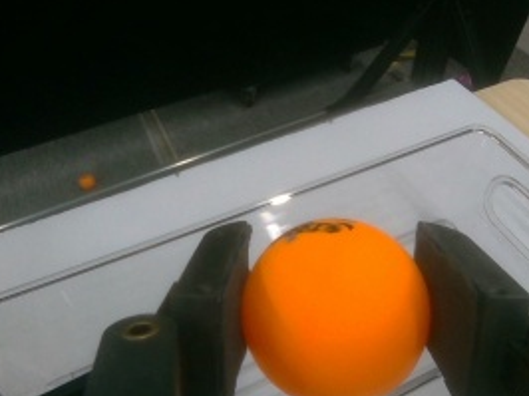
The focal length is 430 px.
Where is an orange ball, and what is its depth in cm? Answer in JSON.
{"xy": [337, 297], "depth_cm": 7.5}
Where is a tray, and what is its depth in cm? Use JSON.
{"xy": [14, 343], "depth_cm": 18.4}
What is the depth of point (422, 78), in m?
1.41
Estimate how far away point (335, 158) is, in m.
0.32
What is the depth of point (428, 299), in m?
0.09
